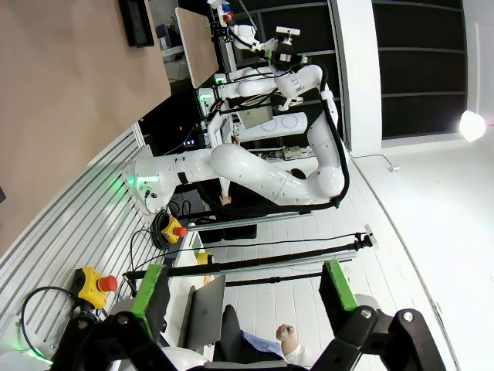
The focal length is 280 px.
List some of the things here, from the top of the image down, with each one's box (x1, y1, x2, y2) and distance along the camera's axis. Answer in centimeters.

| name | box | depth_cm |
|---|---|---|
| black plastic tray | [119, 0, 154, 47] | 70.8 |
| round white lamp | [459, 111, 486, 142] | 220.8 |
| gray laptop | [179, 275, 225, 350] | 93.4 |

